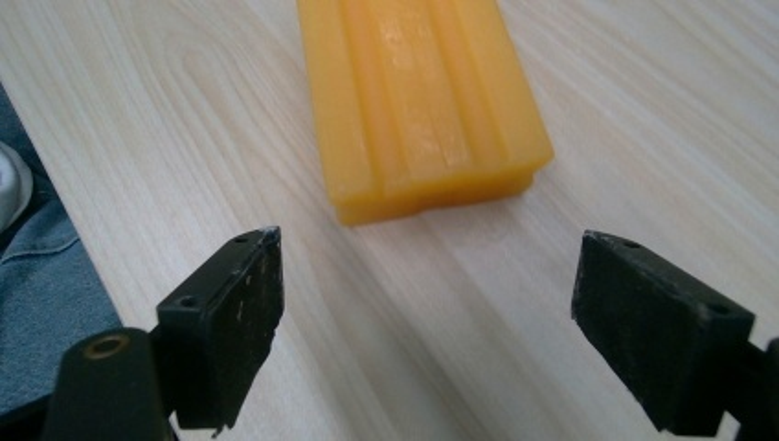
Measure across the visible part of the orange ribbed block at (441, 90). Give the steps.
Real span ≈ 7.1 cm
Opposite edges: (314, 114), (524, 76)
Span in pixels = √((524 − 314)² + (114 − 76)²) = 213 px
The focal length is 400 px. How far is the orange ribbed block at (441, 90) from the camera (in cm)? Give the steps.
Depth = focal length × real span ÷ span in pixels = 400 × 7.1 ÷ 213 = 13.3 cm
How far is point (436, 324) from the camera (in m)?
0.135
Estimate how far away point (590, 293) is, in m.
0.087
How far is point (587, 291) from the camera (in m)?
0.088
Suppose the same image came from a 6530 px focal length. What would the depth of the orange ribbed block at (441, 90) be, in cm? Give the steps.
Depth = focal length × real span ÷ span in pixels = 6530 × 7.1 ÷ 213 = 217.7 cm
